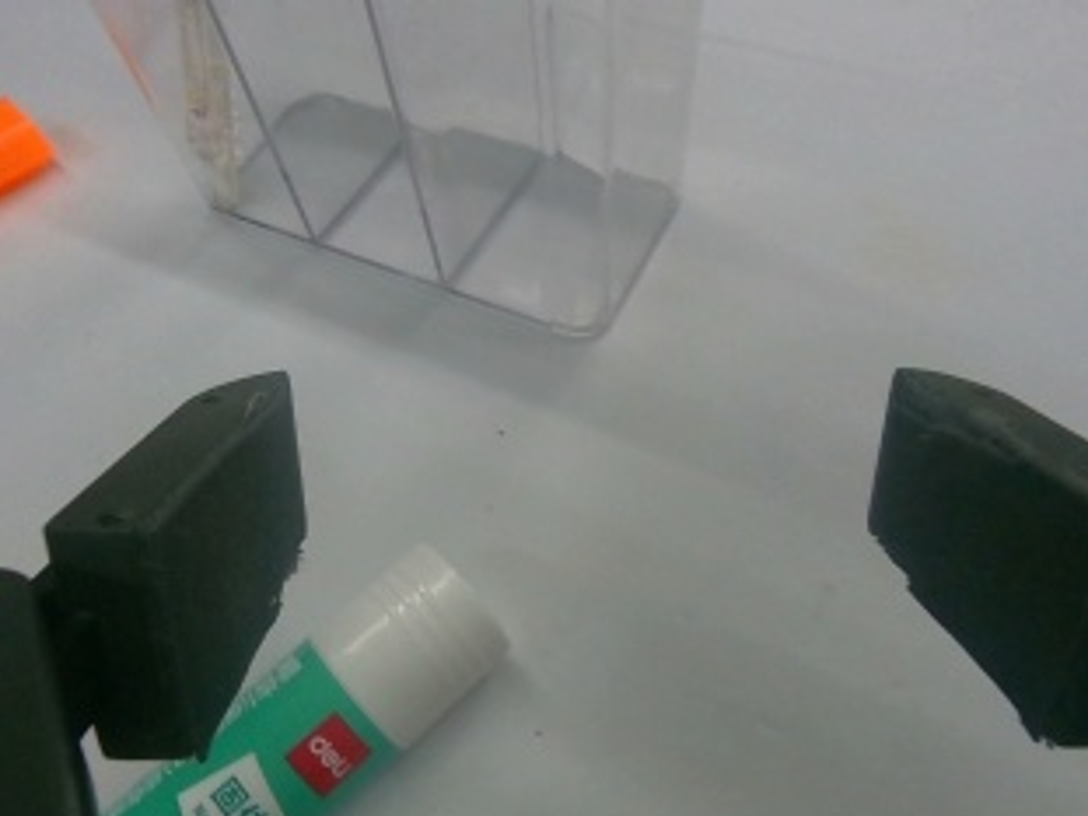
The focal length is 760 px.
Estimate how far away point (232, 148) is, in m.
0.190
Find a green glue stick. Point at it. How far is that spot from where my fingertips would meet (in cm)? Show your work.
Where the fingertips would meet: at (594, 464), depth ~ 11.2 cm
Green glue stick: at (351, 698), depth ~ 12.1 cm
Forward = object depth - fingertip depth = 12.1 - 11.2 = 0.9 cm
Right of the fingertips ~ -3.8 cm
Down from the fingertips ~ 3.8 cm
Straight-line distance = sqrt(forward**2 + right**2 + down**2) = sqrt(0.9**2 + (-3.8)**2 + 3.8**2) = 5.4 cm
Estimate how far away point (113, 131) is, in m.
0.246
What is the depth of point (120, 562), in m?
0.065
